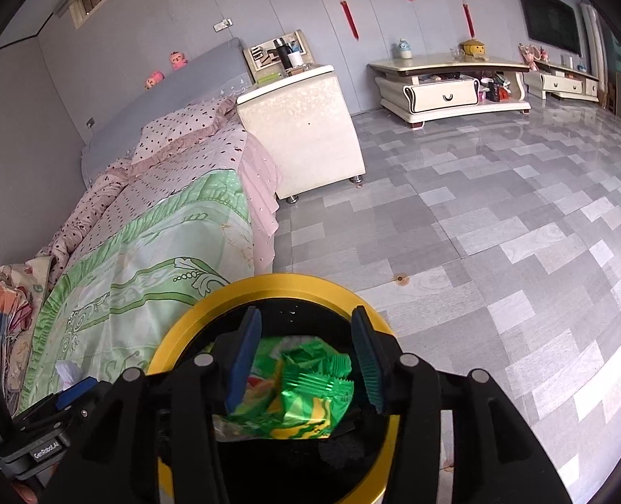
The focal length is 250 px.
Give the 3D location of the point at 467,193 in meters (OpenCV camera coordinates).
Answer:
(0.695, -0.258, 0.927)

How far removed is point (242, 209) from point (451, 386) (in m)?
0.628

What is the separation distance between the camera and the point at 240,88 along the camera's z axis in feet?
4.728

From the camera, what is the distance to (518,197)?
80.5 centimetres

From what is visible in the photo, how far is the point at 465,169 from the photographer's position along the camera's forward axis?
1.042 metres

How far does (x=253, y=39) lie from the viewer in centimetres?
142.5

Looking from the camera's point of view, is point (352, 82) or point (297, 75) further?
point (352, 82)

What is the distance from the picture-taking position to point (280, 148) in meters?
1.061

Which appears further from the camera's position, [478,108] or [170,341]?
[478,108]

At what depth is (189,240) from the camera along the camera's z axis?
1.479 ft

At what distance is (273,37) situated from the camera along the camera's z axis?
1.432 metres

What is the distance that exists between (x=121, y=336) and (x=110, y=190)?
1.589m

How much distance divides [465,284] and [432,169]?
2.312ft

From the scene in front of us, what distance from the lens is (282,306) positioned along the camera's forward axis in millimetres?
281

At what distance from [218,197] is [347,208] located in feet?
2.192

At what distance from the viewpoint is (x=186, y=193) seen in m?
0.614

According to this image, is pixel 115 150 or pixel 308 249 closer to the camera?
pixel 308 249

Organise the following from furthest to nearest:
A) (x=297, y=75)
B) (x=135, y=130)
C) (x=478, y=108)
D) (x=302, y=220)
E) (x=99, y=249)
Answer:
1. (x=135, y=130)
2. (x=478, y=108)
3. (x=302, y=220)
4. (x=297, y=75)
5. (x=99, y=249)

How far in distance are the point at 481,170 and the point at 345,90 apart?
1415mm

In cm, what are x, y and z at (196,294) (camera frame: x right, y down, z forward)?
(-18.9, 7.1, 38.0)

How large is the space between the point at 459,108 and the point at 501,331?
1.576 meters

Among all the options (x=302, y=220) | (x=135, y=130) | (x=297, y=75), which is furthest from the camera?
(x=135, y=130)

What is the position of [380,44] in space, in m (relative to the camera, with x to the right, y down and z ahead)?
(0.608, -1.770, 1.520)
